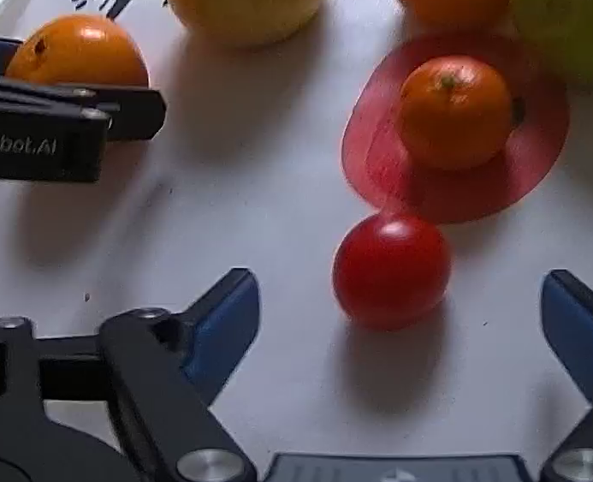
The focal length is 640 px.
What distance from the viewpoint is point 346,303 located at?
17.5 centimetres

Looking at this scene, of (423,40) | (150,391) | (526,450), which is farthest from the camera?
(423,40)

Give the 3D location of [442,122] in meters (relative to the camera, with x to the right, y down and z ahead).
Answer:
(0.044, -0.035, 0.186)

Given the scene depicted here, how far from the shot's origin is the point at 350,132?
0.225m

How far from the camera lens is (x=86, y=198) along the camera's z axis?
0.809 feet

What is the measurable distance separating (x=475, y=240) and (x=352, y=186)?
0.152 ft

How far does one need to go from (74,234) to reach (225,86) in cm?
8.5

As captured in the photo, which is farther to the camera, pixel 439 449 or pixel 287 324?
pixel 287 324

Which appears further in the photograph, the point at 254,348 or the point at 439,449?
the point at 254,348

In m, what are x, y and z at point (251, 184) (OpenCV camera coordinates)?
(-0.016, -0.020, 0.226)

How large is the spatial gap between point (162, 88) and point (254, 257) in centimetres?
9.8

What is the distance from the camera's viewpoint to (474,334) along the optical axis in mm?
177

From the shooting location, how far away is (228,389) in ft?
0.630

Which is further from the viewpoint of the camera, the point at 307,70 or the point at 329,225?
the point at 307,70

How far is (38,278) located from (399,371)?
0.466ft

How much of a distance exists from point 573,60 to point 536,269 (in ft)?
0.224

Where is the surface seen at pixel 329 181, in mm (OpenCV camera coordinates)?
(11, -20, 217)

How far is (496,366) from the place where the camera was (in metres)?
0.171

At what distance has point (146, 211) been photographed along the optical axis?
0.770 feet

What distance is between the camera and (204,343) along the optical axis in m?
0.106

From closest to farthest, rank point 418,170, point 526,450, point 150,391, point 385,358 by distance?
point 150,391 < point 526,450 < point 385,358 < point 418,170

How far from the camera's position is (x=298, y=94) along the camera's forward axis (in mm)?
241

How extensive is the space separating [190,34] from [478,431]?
0.683ft
